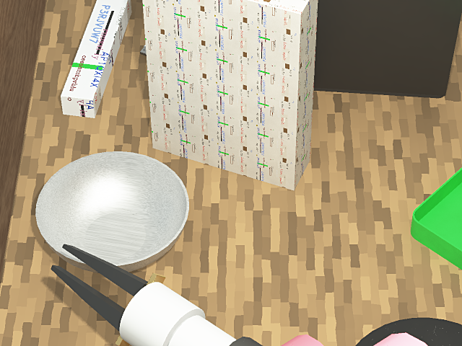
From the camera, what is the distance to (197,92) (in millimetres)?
1704

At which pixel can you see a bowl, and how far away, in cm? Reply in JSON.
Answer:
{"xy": [113, 209], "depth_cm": 173.6}

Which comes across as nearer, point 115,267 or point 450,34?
point 115,267

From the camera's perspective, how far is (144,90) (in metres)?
1.888

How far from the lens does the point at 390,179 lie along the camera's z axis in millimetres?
1773

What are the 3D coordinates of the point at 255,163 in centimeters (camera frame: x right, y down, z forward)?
(3.1, -1.1, 175.4)

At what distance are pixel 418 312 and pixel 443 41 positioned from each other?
0.354 m

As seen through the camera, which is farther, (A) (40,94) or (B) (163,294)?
(A) (40,94)

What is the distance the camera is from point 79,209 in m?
1.727

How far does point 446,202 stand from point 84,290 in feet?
1.607

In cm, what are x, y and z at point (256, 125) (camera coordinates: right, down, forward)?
(3.1, -5.8, 170.2)

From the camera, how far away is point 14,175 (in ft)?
9.146

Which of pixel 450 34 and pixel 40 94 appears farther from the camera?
pixel 40 94

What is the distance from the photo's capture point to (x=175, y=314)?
4.751 feet

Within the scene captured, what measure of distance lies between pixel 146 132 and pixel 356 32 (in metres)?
0.307

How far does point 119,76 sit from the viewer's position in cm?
190.6

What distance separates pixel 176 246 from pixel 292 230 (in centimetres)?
14.4

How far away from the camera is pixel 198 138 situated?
5.784 ft
